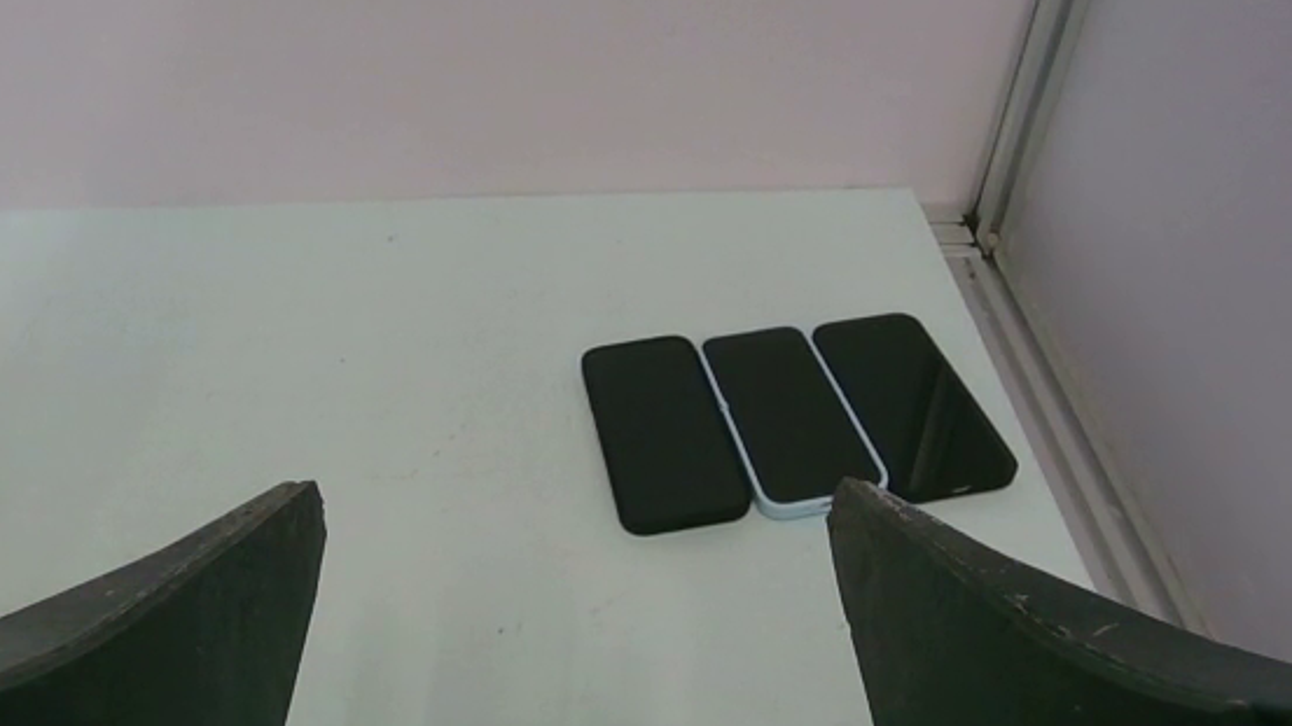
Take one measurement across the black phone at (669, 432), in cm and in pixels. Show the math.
True span ≈ 7.6 cm
Opposite edges: (601, 449), (724, 419)
Apparent span = √((724 - 601)² + (449 - 419)²) = 127 px
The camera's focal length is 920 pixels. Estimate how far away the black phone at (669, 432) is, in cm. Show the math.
Depth = focal length · true span / apparent span = 920 · 7.6 / 127 = 55.1 cm
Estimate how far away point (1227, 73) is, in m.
0.479
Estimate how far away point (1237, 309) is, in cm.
47.5
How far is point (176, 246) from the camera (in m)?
0.726
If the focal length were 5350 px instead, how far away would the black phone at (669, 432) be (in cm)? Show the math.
Depth = focal length · true span / apparent span = 5350 · 7.6 / 127 = 320.2 cm
